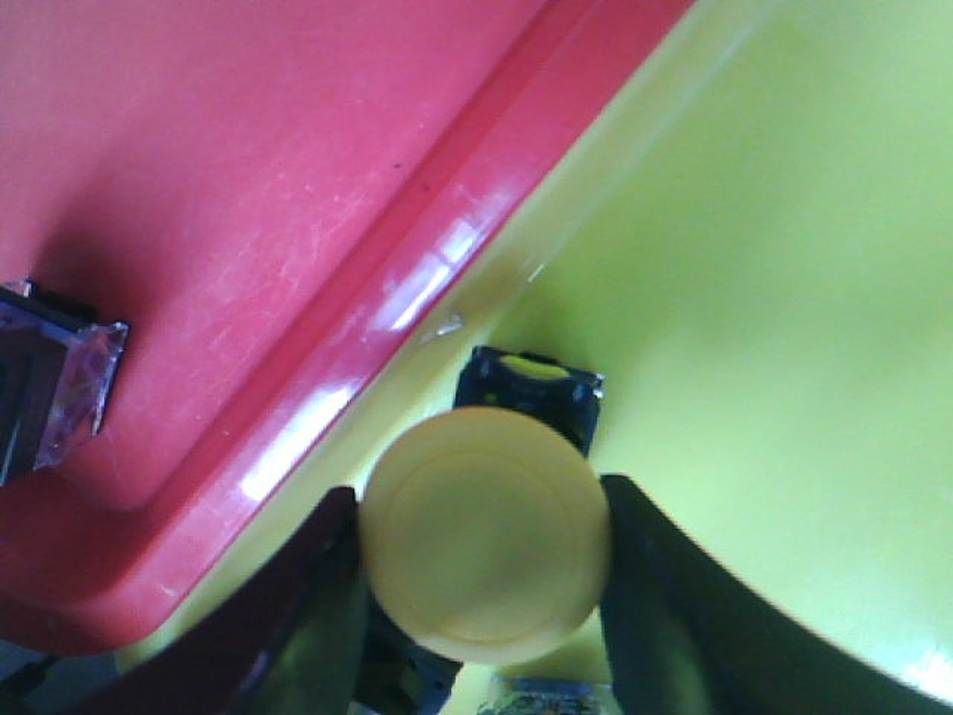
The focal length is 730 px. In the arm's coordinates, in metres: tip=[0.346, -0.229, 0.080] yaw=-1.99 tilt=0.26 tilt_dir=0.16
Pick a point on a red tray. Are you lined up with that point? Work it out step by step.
Red tray: at (259, 179)
Where the gripper would land: (485, 540)
Gap right in the picture ≈ -0.059 m
Gap up in the picture ≈ 0.063 m
Picture right, in the arm's axes = (cos(yaw), sin(yaw)) = (cos(-1.99), sin(-1.99)) = (-0.407, -0.913)
Picture up, in the arm's axes = (-sin(yaw), cos(yaw)) = (0.913, -0.407)
Move = gap right · picture right + gap up · picture up = -0.059 · (-0.407, -0.913) + 0.063 · (0.913, -0.407) = (0.082, 0.028) m
Target = tip + move = (0.346, -0.229) + (0.082, 0.028) = (0.428, -0.201) m
Length of the move = √(0.082² + 0.028²) = 0.087 m
Lined up (within 0.02 m)? 0.087 ≥ 0.02, so no
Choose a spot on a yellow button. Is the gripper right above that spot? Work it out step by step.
Yellow button: at (484, 510)
Where the gripper would land: (485, 540)
Gap right in the picture ≈ 0.002 m
Gap up in the picture ≈ 0.010 m
Picture right, in the arm's axes = (cos(yaw), sin(yaw)) = (cos(-1.99), sin(-1.99)) = (-0.407, -0.913)
Picture up, in the arm's axes = (-sin(yaw), cos(yaw)) = (0.913, -0.407)
Move = gap right · picture right + gap up · picture up = 0.002 · (-0.407, -0.913) + 0.010 · (0.913, -0.407) = (0.008, -0.006) m
Target = tip + move = (0.346, -0.229) + (0.008, -0.006) = (0.354, -0.235) m
Length of the move = √(0.008² + (-0.006)²) = 0.010 m
Lined up (within 0.02 m)? 0.010 < 0.02, so yes
